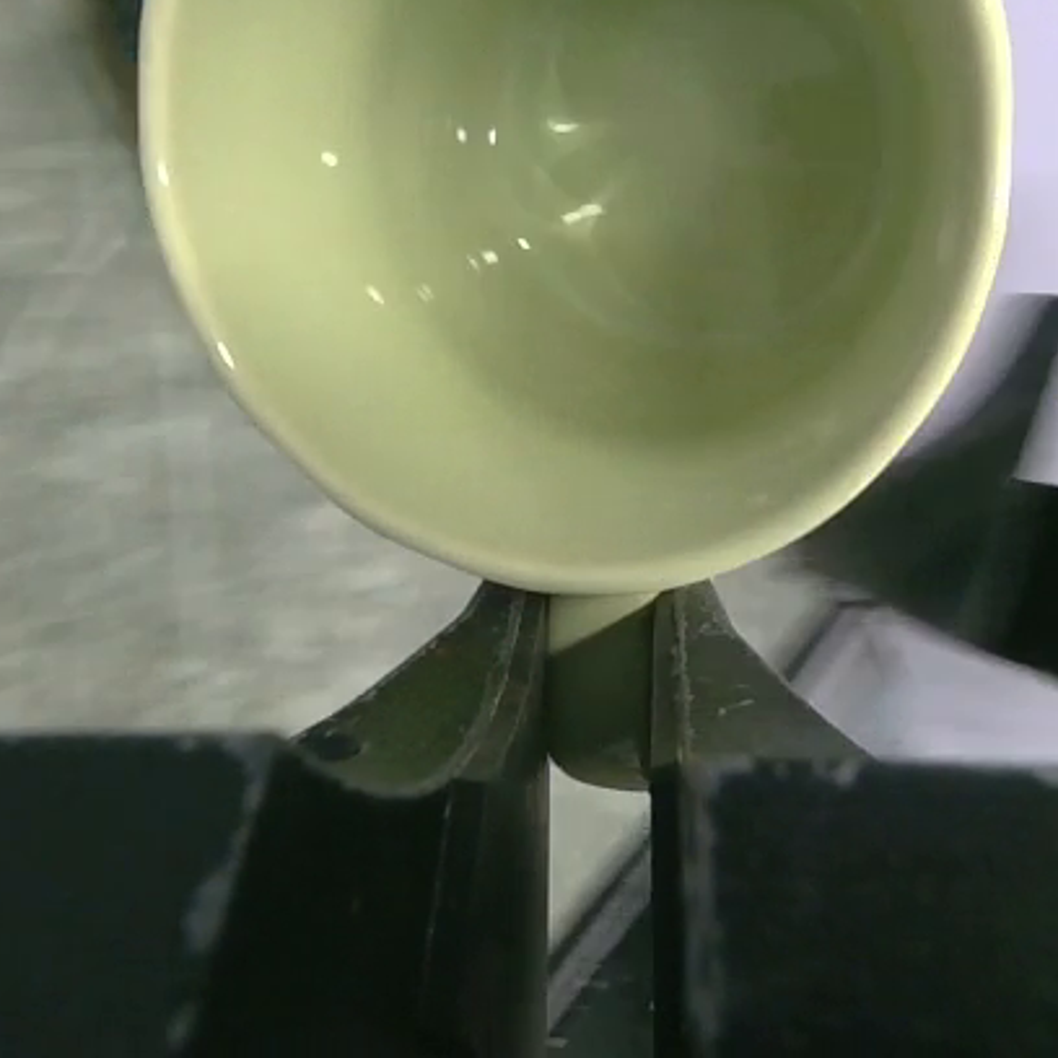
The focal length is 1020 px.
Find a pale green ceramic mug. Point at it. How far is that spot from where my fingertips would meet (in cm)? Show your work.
Where the fingertips would meet: at (619, 563), depth ≈ 14.9 cm
Pale green ceramic mug: at (574, 138), depth ≈ 13.7 cm
Ahead = object depth − fingertip depth = 13.7 − 14.9 = -1.2 cm
Right of the fingertips ≈ -0.6 cm
Down from the fingertips ≈ -5.9 cm
Straight-line distance = √(ahead² + right² + down²) = √((-1.2)² + (-0.6)² + (-5.9)²) = 6.1 cm
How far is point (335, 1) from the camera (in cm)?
12.0
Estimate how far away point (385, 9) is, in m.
0.12
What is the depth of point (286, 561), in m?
0.45
